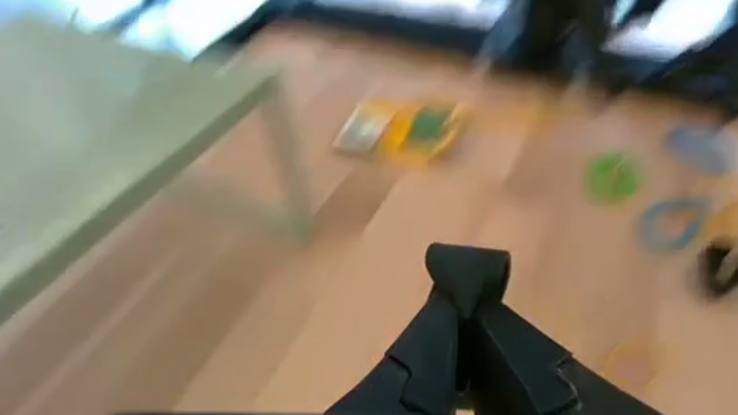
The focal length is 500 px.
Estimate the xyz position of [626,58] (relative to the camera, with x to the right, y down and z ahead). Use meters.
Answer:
(0.292, -0.169, 0.543)

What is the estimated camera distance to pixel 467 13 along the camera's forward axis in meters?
0.65

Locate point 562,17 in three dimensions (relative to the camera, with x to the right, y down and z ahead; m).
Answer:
(0.207, -0.203, 0.521)

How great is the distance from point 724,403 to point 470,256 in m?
0.30

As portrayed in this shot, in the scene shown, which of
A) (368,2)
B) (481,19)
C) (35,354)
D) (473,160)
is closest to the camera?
(35,354)

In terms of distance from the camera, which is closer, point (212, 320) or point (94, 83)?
point (94, 83)

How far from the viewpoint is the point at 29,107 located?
0.986 ft

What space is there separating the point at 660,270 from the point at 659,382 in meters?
0.10

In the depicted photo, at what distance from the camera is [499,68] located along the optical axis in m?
0.58

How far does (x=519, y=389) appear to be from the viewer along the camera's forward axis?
65 millimetres

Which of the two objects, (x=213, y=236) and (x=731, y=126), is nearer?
(x=213, y=236)

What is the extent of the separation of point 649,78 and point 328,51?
37.8cm

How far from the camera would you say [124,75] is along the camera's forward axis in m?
0.32

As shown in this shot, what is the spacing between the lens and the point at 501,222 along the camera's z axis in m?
0.41

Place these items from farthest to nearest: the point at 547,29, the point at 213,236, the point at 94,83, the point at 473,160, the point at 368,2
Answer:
the point at 368,2 → the point at 547,29 → the point at 473,160 → the point at 213,236 → the point at 94,83

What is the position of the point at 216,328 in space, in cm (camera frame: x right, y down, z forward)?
(-10.9, 8.8, 36.5)

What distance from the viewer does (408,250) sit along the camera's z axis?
0.40 meters

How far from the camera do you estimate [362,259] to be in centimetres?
39.9

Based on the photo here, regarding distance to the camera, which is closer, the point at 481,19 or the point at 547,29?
the point at 547,29

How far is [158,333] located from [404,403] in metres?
0.35

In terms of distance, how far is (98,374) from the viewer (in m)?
0.35

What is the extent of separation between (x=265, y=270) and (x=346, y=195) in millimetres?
102

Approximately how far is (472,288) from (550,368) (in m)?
0.03
